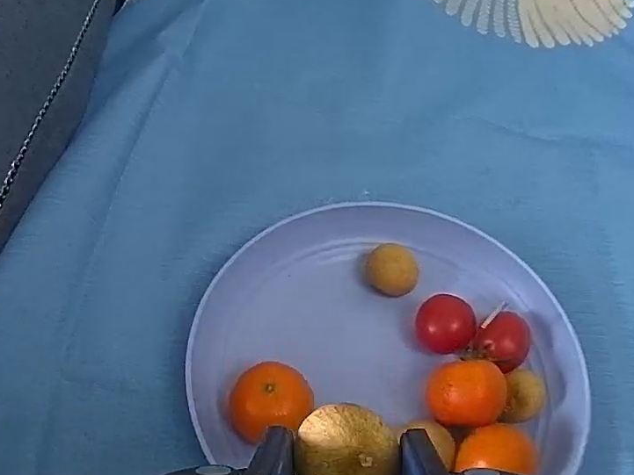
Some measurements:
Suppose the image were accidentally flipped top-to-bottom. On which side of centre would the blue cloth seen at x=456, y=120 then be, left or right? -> Right.
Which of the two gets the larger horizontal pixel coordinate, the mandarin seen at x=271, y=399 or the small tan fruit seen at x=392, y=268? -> The small tan fruit.
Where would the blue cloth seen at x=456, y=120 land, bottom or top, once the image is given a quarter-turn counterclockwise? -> Top.
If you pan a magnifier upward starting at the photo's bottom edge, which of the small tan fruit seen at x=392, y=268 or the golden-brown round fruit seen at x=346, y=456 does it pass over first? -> The golden-brown round fruit.
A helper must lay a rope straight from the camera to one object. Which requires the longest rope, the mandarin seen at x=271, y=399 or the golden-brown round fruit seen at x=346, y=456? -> The mandarin.
